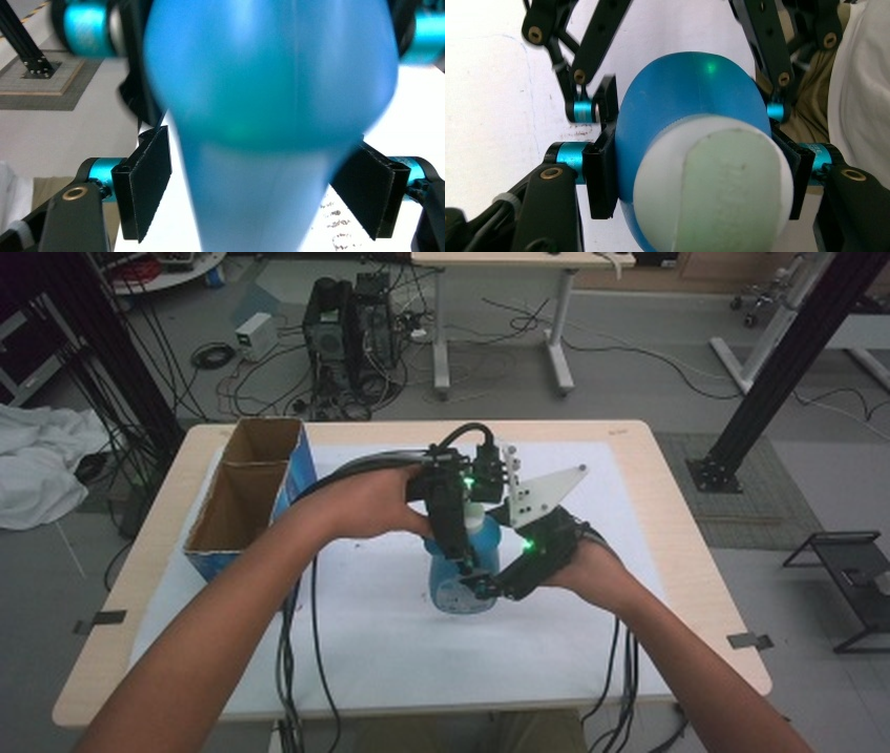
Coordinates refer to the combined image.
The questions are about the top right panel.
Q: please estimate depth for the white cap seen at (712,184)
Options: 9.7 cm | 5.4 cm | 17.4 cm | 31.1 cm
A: 5.4 cm
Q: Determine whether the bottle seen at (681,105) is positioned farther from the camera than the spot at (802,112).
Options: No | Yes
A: No
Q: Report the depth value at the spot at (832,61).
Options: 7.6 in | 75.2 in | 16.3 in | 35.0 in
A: 16.3 in
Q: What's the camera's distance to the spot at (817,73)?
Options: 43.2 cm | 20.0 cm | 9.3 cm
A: 43.2 cm
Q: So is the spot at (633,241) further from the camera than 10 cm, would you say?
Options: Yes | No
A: Yes
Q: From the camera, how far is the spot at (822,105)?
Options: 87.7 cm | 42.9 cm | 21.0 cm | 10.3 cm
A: 42.9 cm
